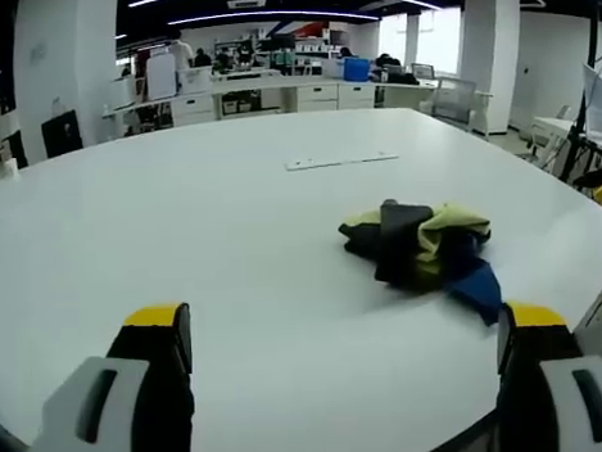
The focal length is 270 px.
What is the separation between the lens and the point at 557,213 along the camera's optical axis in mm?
385

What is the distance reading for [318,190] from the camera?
53.1 centimetres

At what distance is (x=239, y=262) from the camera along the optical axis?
37.6cm

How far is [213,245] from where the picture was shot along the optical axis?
1.339ft

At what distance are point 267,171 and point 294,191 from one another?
0.127 meters

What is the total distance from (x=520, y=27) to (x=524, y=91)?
125.5cm

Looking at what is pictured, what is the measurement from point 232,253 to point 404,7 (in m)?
6.748

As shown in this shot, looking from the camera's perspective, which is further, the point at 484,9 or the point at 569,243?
the point at 484,9

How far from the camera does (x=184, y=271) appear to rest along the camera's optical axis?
0.361 meters

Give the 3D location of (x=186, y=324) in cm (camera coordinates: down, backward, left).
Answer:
(4.2, -10.2, 4.9)

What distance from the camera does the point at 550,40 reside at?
211.8 cm

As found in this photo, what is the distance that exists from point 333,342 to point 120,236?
0.426 m

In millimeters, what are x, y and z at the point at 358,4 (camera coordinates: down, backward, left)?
(-5348, -4864, -1214)

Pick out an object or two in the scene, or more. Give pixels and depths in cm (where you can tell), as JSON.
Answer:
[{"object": "white table", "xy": [175, 212], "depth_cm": 49.9}, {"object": "crumpled garment", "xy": [421, 245], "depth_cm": 28.4}, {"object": "white pillar", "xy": [66, 52]}, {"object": "thin white strip", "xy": [342, 161], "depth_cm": 64.2}]

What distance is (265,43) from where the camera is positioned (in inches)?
187.35

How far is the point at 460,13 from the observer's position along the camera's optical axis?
10.413 ft

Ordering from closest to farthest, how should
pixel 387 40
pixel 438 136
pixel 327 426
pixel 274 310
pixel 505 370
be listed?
pixel 505 370 < pixel 327 426 < pixel 274 310 < pixel 438 136 < pixel 387 40

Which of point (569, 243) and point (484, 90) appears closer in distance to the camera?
point (569, 243)
